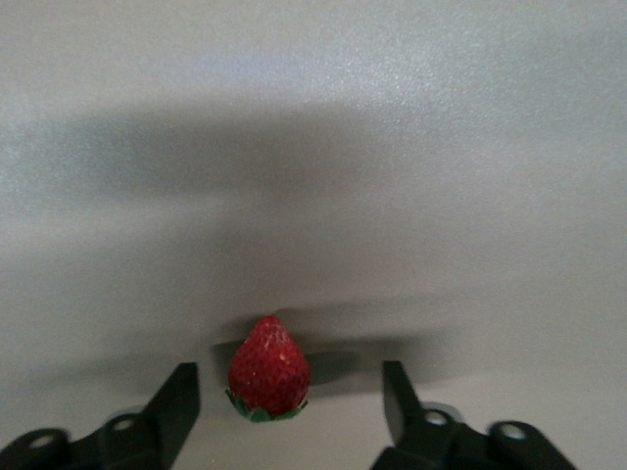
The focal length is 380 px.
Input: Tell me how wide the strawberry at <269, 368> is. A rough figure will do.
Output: Probably around 3 cm.
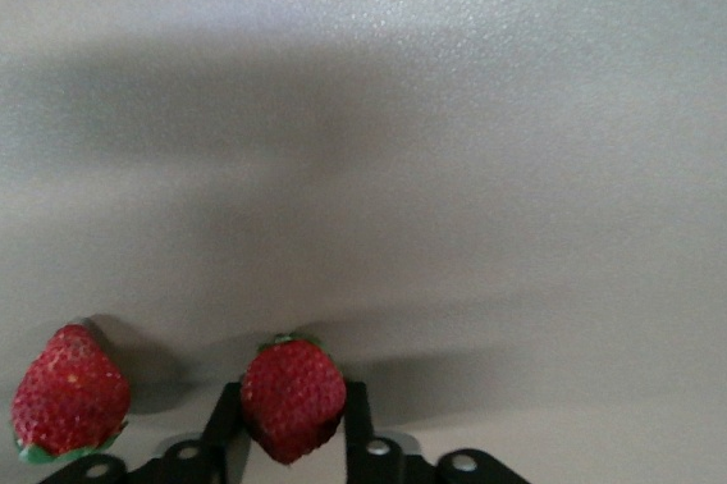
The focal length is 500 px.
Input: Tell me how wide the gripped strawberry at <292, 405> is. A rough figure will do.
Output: Probably around 3 cm.
